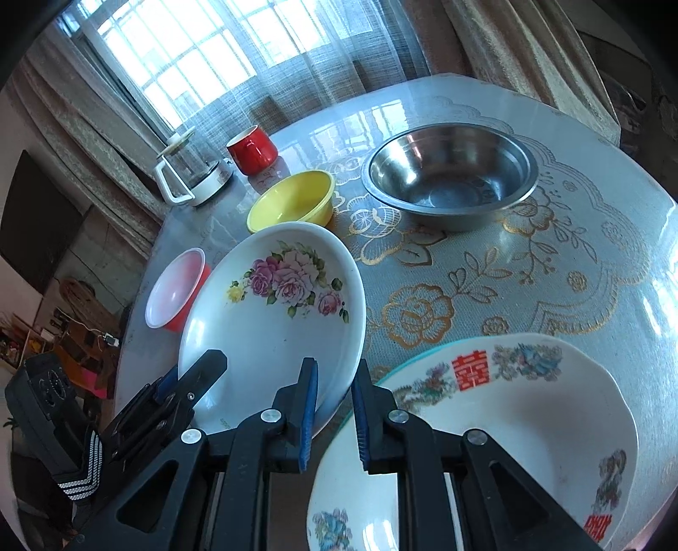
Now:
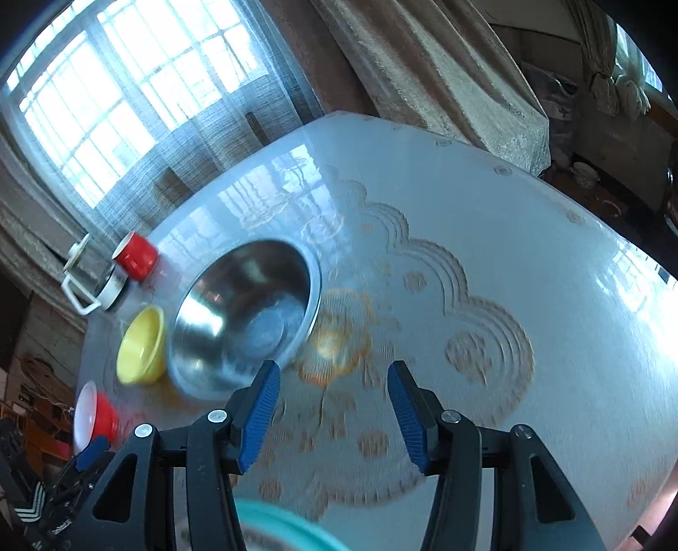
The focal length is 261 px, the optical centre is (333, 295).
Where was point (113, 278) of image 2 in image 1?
[216, 172]
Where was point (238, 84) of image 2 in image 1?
[348, 33]
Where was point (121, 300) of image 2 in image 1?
[220, 196]
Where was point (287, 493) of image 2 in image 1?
[514, 328]
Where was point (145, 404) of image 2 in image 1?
hidden
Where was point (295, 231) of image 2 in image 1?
hidden
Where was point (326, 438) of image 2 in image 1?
[542, 274]
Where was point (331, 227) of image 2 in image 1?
hidden
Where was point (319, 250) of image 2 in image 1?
hidden
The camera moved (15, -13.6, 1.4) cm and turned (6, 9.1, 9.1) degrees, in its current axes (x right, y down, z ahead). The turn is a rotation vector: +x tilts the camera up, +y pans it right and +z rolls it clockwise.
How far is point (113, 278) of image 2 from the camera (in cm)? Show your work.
Same point in image 1: (216, 172)
Lens distortion: too large to triangulate
Depth by eye ≈ 45.8 cm
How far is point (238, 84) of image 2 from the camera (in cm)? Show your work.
Same point in image 1: (348, 33)
Lens distortion: too large to triangulate
Depth by eye ≈ 66.4 cm
